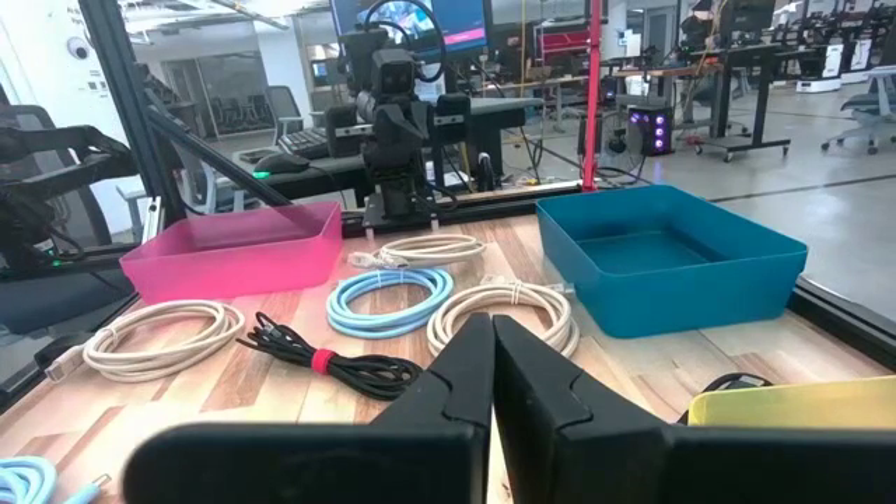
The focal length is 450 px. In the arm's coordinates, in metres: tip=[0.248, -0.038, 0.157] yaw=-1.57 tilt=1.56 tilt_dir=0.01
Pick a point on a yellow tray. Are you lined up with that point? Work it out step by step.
Yellow tray: at (850, 405)
Where the gripper would land if lowered straight down: below the picture
Offset right in the picture ≈ 0.195 m
Offset up in the picture ≈ 0.104 m
Picture right, in the arm's axes = (cos(yaw), sin(yaw)) = (cos(-1.57), sin(-1.57)) = (0.001, -1.000)
Picture up, in the arm's axes = (-sin(yaw), cos(yaw)) = (1.000, 0.001)
Move = offset right · picture right + offset up · picture up = 0.195 · (0.001, -1.000) + 0.104 · (1.000, 0.001) = (0.104, -0.195) m
Target = tip + move = (0.248, -0.038) + (0.104, -0.195) = (0.352, -0.233) m
Distance to move = √(0.104² + (-0.195)²) = 0.221 m
Lined up (within 0.02 m)? 0.221 ≥ 0.02, so no
